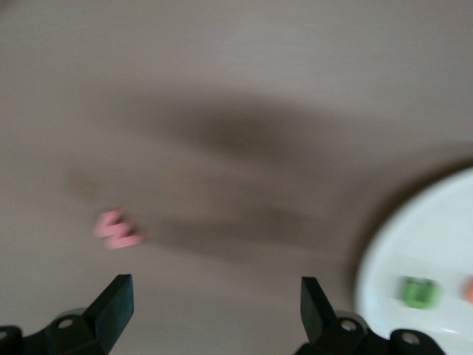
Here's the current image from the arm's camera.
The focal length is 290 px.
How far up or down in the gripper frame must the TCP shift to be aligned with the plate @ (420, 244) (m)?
You need 0.004 m up.
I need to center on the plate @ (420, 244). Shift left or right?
The answer is right.
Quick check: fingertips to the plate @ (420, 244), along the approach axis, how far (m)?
0.049 m in the pointing direction.
